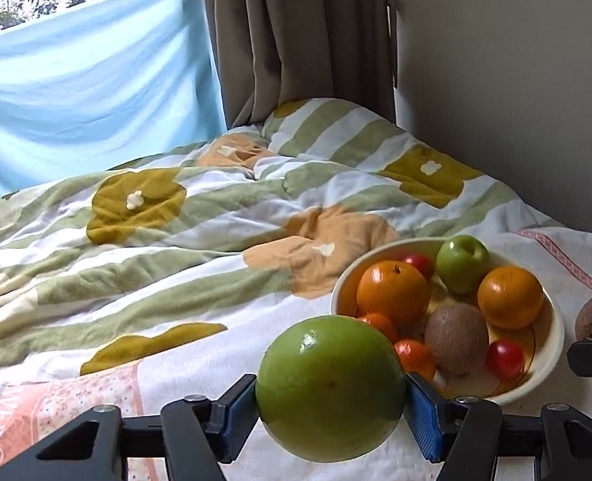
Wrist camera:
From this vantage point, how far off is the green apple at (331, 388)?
About 11.2 centimeters.
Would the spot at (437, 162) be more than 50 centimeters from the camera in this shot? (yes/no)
yes
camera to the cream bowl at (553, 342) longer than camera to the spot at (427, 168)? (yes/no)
no
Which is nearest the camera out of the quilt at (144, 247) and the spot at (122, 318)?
The spot at (122, 318) is nearer.
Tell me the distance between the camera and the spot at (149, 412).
The camera is 30.4 centimeters from the spot at (149, 412).
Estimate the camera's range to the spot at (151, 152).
Looks like 142.0 centimeters.
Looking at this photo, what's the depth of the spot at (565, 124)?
82.3 centimeters from the camera.
